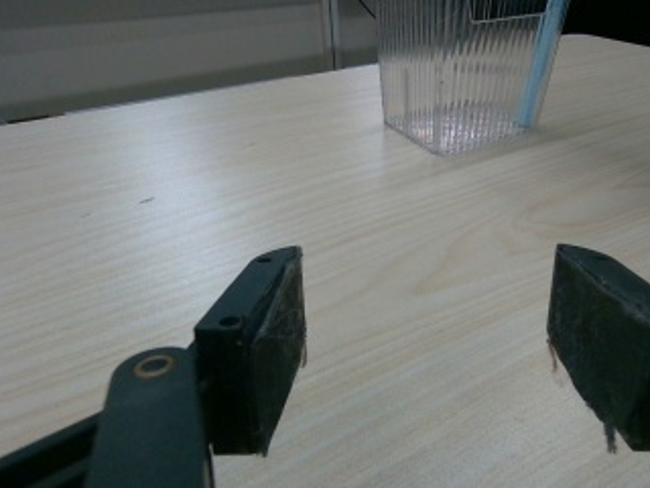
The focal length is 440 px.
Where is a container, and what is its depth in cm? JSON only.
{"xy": [462, 70], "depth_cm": 27.3}
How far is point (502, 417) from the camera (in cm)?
14.4
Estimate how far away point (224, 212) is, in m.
0.25
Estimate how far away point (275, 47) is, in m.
1.42
